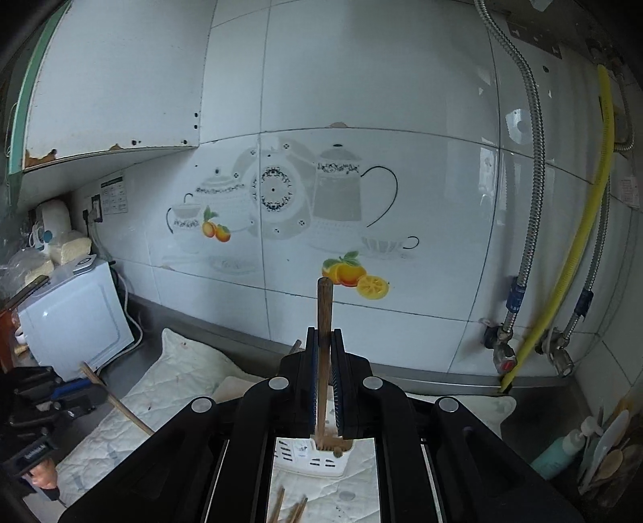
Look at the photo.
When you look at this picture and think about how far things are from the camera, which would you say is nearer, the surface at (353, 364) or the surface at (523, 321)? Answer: the surface at (353, 364)
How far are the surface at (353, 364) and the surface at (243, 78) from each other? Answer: ~406 mm
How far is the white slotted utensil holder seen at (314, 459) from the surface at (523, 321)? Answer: ~371 mm
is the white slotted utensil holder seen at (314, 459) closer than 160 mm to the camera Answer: no
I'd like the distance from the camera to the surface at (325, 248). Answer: ~349 mm
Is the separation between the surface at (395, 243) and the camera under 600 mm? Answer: yes
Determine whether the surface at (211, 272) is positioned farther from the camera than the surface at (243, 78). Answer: yes
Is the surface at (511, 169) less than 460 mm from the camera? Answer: yes
